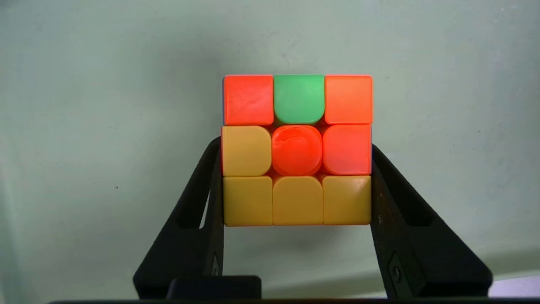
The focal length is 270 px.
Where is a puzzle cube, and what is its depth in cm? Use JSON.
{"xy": [297, 150], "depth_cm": 11.1}
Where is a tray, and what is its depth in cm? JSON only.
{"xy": [105, 127], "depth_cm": 17.6}
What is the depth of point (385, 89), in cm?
14.9
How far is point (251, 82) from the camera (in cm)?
11.1
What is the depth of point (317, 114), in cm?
11.2
